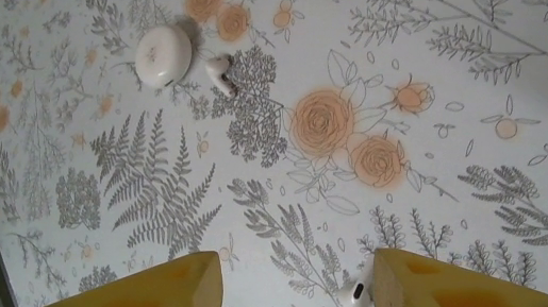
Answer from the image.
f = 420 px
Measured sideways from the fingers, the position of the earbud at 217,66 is five centimetres left.
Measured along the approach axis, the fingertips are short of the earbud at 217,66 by twenty centimetres.
